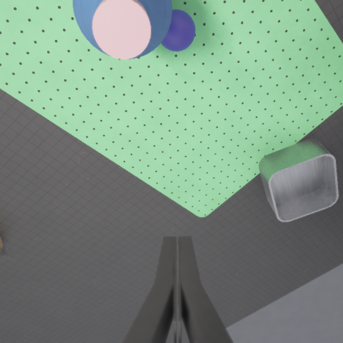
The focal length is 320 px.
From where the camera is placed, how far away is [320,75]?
1.378 ft

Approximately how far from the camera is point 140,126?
436 millimetres

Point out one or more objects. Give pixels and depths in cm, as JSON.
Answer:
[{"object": "ball", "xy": [179, 32], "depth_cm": 33.0}, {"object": "bottle", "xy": [124, 25], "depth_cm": 16.4}, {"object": "tray", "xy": [299, 181], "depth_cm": 52.3}]

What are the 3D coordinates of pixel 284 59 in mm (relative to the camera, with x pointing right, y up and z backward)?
(146, 144, -402)

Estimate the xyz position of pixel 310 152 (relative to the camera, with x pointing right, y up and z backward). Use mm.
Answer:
(203, 27, -453)

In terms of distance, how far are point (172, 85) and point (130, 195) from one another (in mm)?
192

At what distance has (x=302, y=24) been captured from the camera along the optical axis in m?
0.379

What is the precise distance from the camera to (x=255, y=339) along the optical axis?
2.148 m

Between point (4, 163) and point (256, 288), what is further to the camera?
point (256, 288)

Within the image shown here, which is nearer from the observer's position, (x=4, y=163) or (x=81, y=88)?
(x=81, y=88)

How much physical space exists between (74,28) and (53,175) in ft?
0.693

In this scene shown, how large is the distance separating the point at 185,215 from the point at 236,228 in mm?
106

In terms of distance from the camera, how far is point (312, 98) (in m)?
0.439

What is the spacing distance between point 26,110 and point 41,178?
109 millimetres

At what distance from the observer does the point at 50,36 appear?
359mm

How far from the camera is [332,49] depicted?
0.401 meters

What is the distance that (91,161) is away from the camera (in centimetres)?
46.0
